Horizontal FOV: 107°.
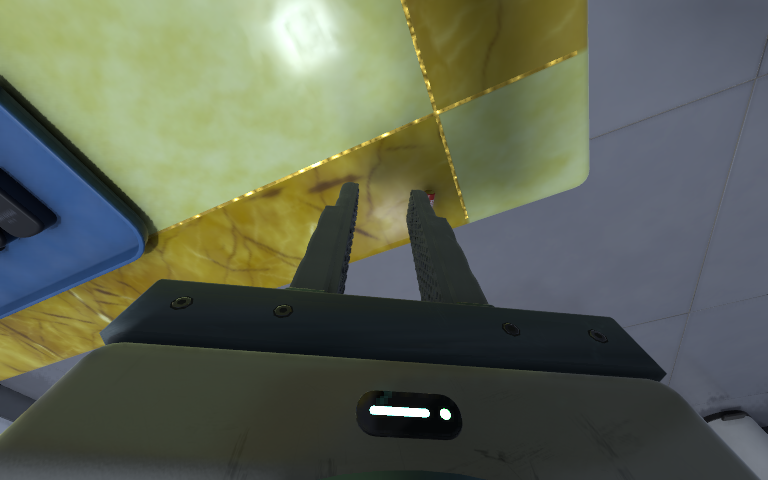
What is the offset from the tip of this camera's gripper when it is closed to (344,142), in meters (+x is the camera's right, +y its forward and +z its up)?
(-0.032, 0.033, 0.054)

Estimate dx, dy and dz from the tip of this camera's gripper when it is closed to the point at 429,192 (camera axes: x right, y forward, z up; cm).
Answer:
(4.1, 5.3, 1.6)

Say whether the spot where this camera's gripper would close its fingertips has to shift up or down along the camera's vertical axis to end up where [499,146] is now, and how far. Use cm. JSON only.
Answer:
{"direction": "up", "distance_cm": 5.1}

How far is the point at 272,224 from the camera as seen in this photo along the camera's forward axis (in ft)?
0.935

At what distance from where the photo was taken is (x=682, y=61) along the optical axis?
59.4 cm

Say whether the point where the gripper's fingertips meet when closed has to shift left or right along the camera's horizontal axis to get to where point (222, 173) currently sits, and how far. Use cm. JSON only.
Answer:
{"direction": "left", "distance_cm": 14.2}

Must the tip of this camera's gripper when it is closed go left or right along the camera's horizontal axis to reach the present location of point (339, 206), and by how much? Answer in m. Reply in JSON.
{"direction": "left", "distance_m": 0.024}

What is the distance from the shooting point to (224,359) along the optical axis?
5.7 centimetres

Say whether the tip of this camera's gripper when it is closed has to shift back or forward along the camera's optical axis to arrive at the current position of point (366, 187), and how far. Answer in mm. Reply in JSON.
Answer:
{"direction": "forward", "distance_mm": 57}

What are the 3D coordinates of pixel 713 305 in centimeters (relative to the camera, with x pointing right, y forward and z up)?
(116.3, 101.9, -23.1)

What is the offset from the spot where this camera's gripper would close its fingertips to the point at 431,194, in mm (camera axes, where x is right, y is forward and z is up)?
(43, 50, 13)

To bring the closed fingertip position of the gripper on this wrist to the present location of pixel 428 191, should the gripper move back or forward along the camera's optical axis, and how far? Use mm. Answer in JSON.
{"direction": "forward", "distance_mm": 54}

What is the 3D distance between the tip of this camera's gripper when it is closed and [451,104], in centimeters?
9.6

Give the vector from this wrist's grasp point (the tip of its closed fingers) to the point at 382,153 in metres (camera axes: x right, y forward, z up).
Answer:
(-0.001, 0.039, 0.046)

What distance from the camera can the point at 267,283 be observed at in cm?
33.0

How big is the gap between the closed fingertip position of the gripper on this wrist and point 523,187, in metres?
0.142

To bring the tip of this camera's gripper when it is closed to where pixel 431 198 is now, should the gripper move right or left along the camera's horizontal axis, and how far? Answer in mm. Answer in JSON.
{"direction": "right", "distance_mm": 43}
